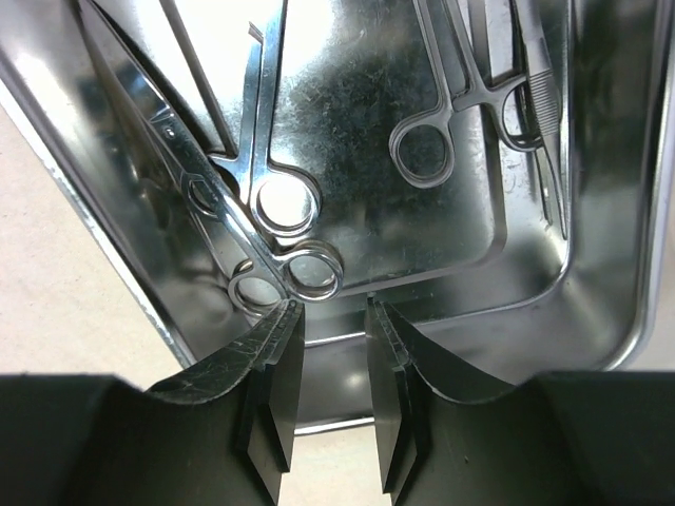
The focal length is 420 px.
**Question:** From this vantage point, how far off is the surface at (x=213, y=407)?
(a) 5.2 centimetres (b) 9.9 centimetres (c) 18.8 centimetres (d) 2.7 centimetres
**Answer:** (a)

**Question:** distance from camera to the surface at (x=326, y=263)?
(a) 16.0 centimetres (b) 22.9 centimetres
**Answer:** (a)

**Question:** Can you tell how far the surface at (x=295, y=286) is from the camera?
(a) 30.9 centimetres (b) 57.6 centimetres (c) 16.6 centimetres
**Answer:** (c)

